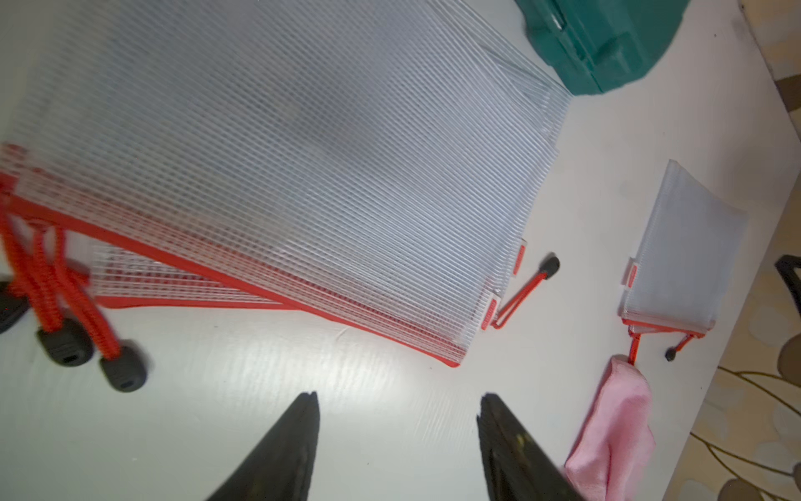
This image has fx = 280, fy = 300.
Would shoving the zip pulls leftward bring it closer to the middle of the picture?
no
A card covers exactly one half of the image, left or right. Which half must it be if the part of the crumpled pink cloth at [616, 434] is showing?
left
